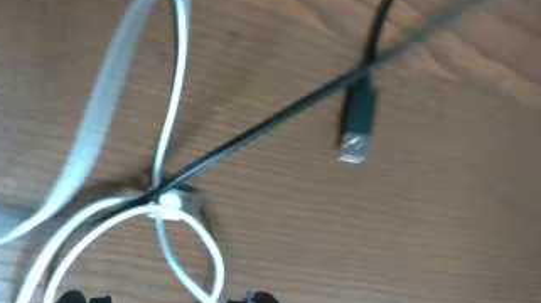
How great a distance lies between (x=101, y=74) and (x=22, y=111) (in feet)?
0.121

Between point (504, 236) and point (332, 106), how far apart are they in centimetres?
19.2

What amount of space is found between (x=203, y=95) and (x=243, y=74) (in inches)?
0.95

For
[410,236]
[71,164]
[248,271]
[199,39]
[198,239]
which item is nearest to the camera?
[71,164]

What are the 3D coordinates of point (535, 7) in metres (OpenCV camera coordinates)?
(0.170, -0.095, 0.391)

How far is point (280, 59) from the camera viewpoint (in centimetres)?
27.8

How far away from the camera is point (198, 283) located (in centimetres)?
27.4

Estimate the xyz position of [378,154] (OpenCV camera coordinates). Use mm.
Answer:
(60, 1, 331)

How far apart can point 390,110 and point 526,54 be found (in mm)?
126

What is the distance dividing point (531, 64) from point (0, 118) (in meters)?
0.344

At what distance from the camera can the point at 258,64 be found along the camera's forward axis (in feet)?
0.888

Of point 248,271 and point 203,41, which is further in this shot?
point 248,271

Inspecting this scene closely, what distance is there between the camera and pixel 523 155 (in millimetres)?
414

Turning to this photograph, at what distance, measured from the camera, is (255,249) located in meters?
0.291

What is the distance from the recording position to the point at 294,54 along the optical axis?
0.926 feet

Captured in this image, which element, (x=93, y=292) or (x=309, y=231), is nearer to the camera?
(x=93, y=292)

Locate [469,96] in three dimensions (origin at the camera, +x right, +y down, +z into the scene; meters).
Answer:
(0.121, -0.035, 0.369)

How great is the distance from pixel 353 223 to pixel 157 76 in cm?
15.1

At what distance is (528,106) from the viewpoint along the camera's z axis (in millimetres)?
407

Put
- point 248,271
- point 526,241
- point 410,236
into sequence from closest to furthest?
point 248,271, point 410,236, point 526,241

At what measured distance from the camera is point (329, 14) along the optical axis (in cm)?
29.1

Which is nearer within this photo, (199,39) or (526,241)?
(199,39)

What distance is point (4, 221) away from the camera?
211 mm
